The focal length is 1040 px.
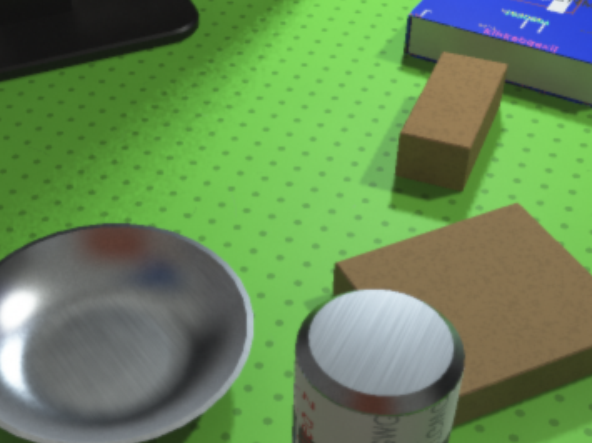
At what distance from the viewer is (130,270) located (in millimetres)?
531

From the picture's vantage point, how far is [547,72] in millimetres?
664

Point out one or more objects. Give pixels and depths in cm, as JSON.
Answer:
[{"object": "bowl", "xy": [102, 335], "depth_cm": 50.6}, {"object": "box", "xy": [504, 305], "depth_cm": 50.4}]

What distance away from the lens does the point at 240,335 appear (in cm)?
48.5

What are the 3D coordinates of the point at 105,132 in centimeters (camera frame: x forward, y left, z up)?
(63.6, 11.7, 5.5)

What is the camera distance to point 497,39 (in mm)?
664

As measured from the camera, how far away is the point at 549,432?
0.478m

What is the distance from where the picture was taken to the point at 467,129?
0.592 meters

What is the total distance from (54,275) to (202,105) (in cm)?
18.0

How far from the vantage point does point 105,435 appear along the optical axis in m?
0.454

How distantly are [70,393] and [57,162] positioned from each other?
182 mm

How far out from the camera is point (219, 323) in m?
0.502

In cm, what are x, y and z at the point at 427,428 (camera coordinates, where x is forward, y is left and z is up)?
(33.0, -4.0, -6.4)
